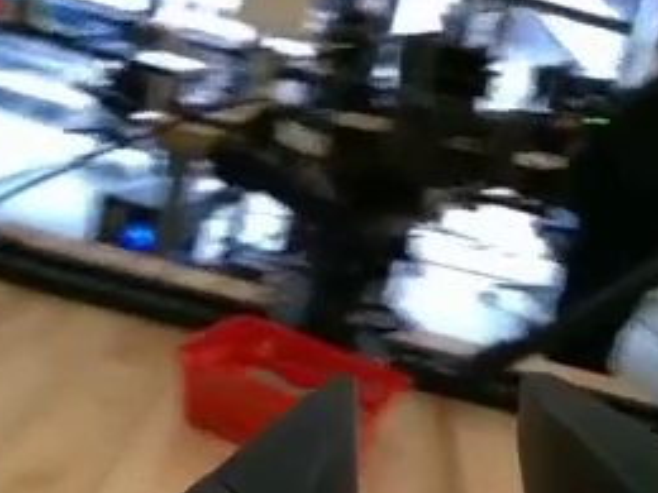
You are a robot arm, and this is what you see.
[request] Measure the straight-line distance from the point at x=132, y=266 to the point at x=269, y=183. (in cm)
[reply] About 17cm.
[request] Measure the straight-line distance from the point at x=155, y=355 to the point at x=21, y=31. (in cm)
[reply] About 369cm.
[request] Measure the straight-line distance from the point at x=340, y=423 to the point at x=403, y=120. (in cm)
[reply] About 52cm.
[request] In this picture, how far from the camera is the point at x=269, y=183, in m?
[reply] About 0.87m.
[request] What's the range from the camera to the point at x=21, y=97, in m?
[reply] About 4.12m.
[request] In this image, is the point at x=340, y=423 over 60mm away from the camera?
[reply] Yes.
